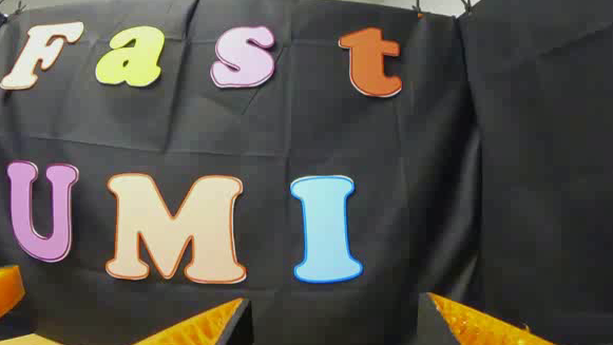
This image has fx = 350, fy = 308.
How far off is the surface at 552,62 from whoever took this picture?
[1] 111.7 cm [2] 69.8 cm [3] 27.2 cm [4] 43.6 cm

[2]

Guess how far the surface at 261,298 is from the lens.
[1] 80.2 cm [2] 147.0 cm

[1]

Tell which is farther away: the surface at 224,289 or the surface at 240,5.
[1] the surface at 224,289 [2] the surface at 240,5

[2]

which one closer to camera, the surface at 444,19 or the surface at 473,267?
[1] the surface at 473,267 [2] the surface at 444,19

[1]

